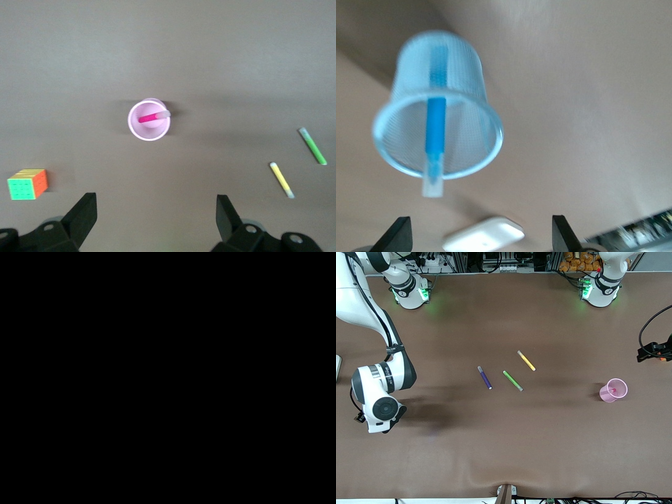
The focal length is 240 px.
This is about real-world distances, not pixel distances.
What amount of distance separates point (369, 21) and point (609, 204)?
55.9 centimetres

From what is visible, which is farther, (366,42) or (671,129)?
(671,129)

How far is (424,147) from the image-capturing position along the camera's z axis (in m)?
0.208

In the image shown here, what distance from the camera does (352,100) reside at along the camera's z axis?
0.237 meters

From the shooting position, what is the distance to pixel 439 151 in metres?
0.182

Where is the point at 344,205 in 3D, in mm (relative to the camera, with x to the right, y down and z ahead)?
(-249, 123, 357)

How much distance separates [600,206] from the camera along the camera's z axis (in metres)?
0.538

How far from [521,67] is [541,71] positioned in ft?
0.076

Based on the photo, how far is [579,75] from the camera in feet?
0.885

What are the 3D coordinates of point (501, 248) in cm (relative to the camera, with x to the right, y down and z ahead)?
(-0.7, 32.4, 61.6)

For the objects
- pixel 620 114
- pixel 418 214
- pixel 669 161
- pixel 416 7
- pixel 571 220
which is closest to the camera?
pixel 416 7

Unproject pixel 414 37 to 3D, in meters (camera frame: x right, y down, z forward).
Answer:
(-0.078, -0.077, 0.205)

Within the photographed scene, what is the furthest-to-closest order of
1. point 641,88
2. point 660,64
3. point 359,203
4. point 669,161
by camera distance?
point 669,161 > point 359,203 > point 641,88 > point 660,64

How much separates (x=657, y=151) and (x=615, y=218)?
10.84 inches

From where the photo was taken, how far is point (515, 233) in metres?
0.517

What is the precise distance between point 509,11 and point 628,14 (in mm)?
116

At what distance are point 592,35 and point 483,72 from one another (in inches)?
4.47

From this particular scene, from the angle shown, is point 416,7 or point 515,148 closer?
point 416,7

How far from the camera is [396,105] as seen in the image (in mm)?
137

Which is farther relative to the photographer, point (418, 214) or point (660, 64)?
point (418, 214)

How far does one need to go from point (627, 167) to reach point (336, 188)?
47.7 cm

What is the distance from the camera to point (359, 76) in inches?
8.70

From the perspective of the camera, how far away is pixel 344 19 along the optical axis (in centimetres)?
18.6
